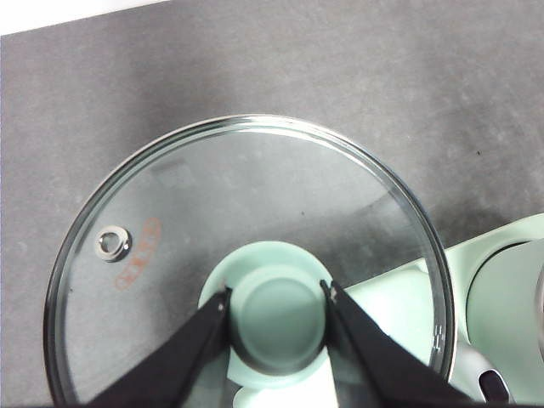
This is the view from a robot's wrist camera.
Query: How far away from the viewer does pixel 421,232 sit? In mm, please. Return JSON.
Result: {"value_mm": 166}
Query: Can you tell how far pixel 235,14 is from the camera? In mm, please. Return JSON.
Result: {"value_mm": 459}
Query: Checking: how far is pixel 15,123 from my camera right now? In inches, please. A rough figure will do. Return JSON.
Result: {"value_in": 15}
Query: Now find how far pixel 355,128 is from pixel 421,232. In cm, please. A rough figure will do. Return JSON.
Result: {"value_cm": 29}
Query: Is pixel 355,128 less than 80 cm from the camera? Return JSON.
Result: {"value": true}
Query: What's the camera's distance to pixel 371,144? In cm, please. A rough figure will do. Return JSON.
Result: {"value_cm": 44}
